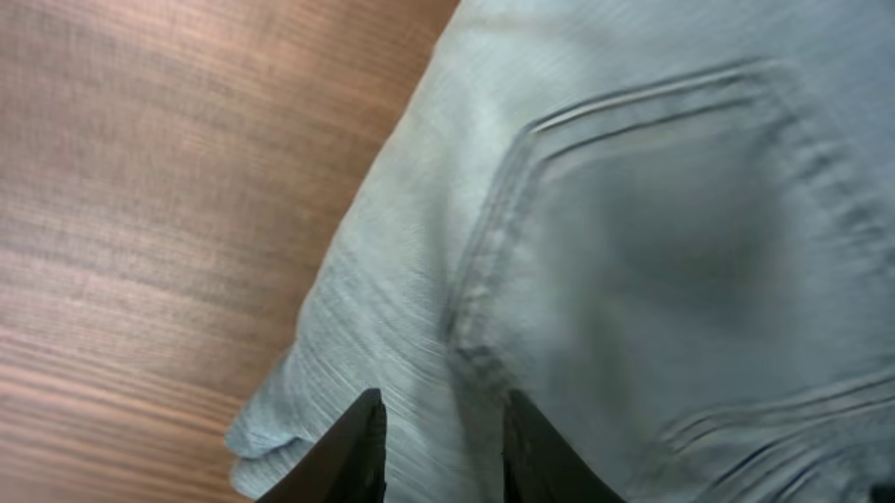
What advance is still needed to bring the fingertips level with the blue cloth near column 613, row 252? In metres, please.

0.085 metres

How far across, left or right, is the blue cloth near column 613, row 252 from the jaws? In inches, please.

right: 2.5 inches

